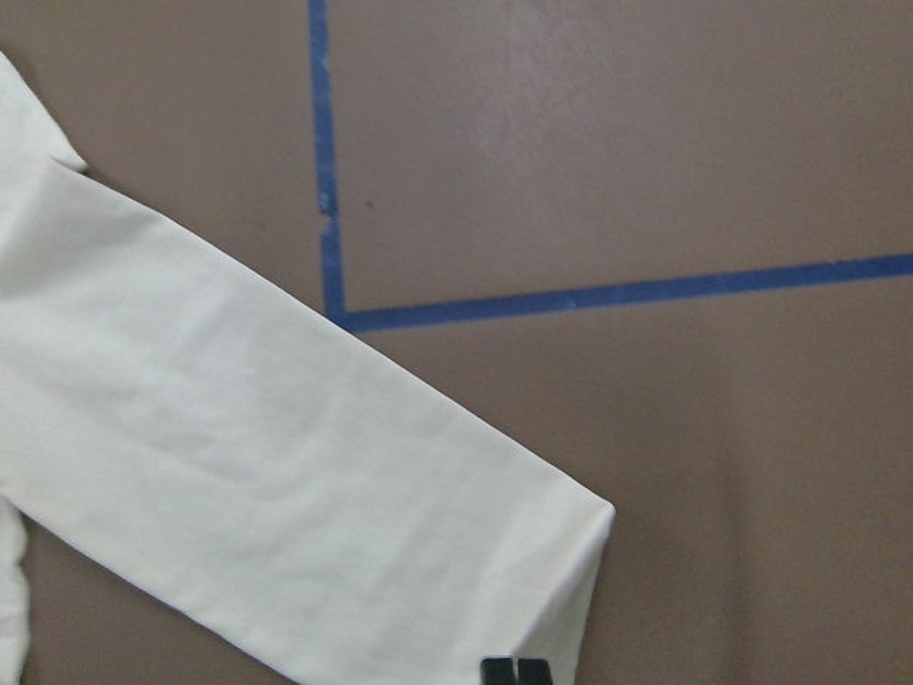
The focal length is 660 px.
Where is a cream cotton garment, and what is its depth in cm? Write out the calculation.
Location: (201, 434)
Opposite edges: (131, 583), (324, 319)
Size in pixels = sqrt((324 - 131)^2 + (583 - 319)^2) = 327 px
Actual size: about 14.7 cm
Depth = focal length * actual size / size in pixels = 660 * 14.7 / 327 = 29.7 cm
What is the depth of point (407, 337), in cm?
30.8
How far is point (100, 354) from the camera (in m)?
0.316
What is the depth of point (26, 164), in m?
0.336
